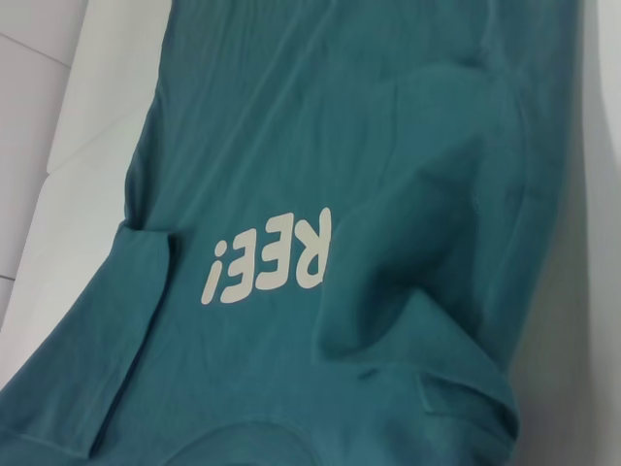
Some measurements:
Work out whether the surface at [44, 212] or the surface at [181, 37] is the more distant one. surface at [44, 212]
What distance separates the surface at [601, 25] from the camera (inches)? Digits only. 10.5
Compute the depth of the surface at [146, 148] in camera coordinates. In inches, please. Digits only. 24.1
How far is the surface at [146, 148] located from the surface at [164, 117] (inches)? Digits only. 1.5
